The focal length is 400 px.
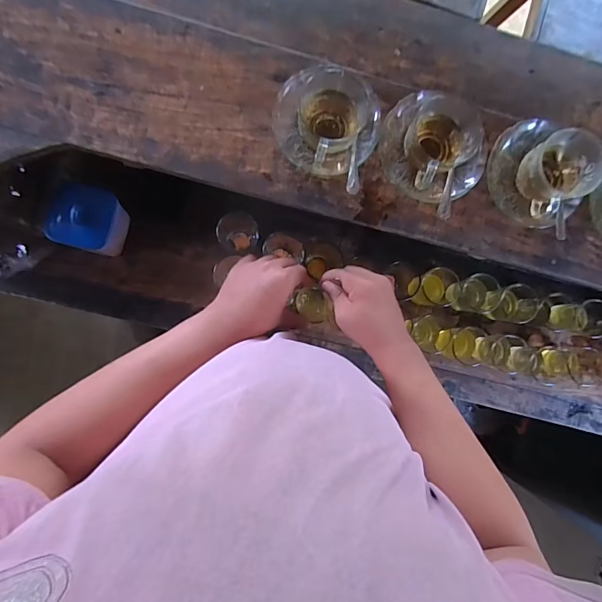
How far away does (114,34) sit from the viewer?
51.5 cm

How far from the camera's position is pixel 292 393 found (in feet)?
1.166

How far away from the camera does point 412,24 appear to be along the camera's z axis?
0.689 m

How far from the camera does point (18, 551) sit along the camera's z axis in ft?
0.671

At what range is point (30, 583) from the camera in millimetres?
188

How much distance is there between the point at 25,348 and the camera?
134.4 cm

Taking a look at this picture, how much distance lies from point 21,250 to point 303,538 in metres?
0.566

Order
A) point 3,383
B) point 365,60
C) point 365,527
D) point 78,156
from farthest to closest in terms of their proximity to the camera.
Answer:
point 3,383
point 365,60
point 78,156
point 365,527

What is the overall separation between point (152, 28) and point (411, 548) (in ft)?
2.055

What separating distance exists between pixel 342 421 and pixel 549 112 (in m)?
0.695

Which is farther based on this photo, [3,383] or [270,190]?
[3,383]

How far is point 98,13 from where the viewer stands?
20.20 inches

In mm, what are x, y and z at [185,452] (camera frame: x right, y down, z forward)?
(-80, 104, 276)

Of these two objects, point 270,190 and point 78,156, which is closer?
point 270,190

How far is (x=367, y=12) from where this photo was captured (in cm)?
68.4

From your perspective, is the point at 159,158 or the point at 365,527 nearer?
the point at 365,527

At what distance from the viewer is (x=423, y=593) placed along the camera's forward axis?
0.714ft

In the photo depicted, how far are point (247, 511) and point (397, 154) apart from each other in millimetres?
457

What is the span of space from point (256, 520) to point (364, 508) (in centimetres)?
7.4

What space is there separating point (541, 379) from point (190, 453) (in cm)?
62.4

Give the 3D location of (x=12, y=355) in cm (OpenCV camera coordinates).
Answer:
(-95.6, 18.0, 133.2)

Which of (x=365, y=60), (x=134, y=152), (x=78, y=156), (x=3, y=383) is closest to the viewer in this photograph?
(x=134, y=152)

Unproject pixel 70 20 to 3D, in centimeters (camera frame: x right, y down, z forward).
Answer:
(-29.3, -35.7, 51.1)
